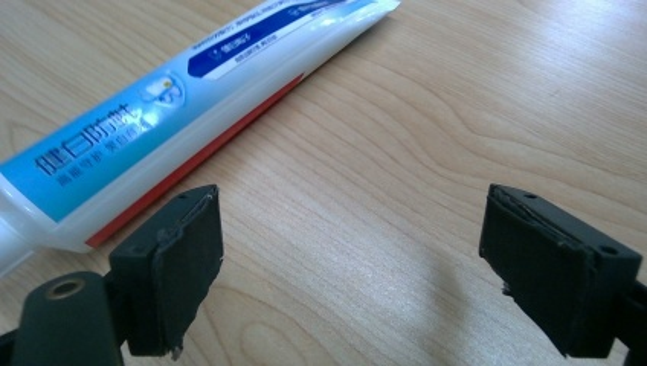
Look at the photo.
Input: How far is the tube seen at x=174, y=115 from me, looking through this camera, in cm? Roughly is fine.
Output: 12 cm.
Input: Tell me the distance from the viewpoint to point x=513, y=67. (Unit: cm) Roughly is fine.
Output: I'd say 17 cm.
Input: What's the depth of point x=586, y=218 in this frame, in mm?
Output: 128 mm.
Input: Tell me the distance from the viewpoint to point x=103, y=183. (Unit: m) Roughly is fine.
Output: Approximately 0.11 m.
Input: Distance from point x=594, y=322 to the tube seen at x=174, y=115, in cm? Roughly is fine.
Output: I'd say 13 cm.
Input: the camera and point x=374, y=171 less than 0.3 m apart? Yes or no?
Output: Yes
